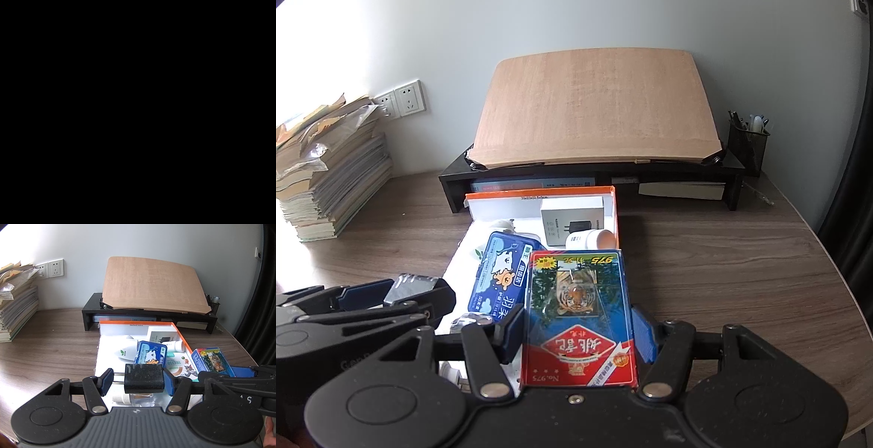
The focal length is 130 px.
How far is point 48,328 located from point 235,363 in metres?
0.69

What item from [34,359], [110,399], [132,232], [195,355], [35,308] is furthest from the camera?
[35,308]

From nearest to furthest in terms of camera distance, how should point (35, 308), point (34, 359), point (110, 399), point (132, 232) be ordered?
point (110, 399), point (34, 359), point (132, 232), point (35, 308)

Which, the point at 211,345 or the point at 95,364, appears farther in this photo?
the point at 211,345

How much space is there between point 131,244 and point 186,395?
0.57 meters

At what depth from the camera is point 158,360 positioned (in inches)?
9.64

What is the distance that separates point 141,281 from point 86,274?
265mm

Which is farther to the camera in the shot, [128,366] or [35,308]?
[35,308]

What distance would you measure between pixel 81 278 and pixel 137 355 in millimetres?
470

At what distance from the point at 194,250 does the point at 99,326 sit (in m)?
0.55

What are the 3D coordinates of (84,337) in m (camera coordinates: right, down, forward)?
(-0.163, -0.010, 0.377)

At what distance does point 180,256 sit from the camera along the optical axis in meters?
0.47

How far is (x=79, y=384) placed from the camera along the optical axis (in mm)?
93

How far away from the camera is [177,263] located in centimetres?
48.6

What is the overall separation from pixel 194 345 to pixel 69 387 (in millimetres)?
395

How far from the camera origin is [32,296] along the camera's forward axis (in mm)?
440

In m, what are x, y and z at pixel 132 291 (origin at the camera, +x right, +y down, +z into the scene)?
(-0.016, -0.164, 0.402)

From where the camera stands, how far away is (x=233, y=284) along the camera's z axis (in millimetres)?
556

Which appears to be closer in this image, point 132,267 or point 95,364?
point 95,364

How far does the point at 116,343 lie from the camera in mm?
296

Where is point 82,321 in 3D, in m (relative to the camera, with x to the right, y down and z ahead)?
(-0.214, -0.080, 0.463)

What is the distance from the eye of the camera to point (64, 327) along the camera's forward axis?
418 millimetres

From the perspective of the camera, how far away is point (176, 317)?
0.46 metres
